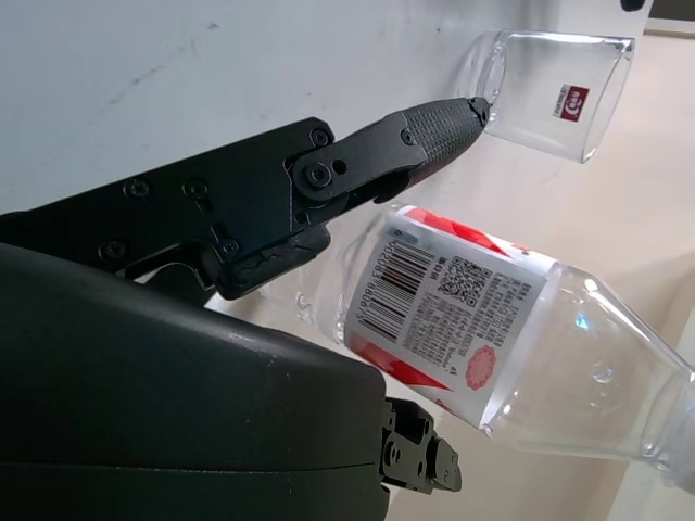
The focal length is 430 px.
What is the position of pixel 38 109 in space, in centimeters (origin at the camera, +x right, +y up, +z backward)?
(-7.4, 3.6, -9.8)

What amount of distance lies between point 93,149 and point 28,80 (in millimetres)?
20

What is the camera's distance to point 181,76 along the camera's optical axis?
0.400ft

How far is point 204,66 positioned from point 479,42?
177 mm

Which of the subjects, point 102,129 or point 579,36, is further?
point 579,36

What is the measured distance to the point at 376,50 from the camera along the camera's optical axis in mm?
182

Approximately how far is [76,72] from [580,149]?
22.9 centimetres

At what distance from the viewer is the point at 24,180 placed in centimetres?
10.2

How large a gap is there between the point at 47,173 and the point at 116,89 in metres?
0.03

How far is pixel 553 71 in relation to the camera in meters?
0.22

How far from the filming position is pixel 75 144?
108 mm

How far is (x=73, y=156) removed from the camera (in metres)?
0.11

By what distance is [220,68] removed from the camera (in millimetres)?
130

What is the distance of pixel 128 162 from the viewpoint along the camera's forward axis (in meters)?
0.12

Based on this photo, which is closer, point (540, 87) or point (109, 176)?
point (109, 176)

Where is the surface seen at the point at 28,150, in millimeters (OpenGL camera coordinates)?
(-78, 26, -100)

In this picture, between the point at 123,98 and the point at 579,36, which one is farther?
the point at 579,36

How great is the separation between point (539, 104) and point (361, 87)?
0.11 meters

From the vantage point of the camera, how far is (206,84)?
0.421 feet

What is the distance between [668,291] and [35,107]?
2.691ft

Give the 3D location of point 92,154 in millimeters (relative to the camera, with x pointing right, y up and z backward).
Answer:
(-69, 28, -111)
